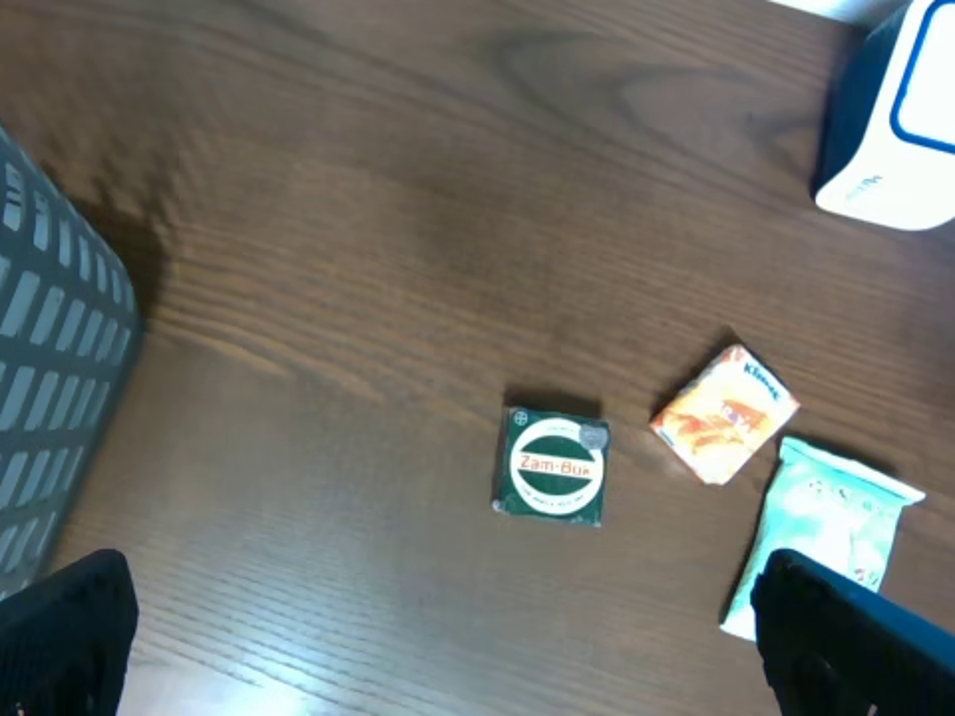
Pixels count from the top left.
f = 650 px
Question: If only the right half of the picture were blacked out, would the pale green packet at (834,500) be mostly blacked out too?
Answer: yes

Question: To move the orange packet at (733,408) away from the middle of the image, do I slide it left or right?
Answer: right

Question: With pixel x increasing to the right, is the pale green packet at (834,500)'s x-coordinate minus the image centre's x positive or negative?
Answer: positive

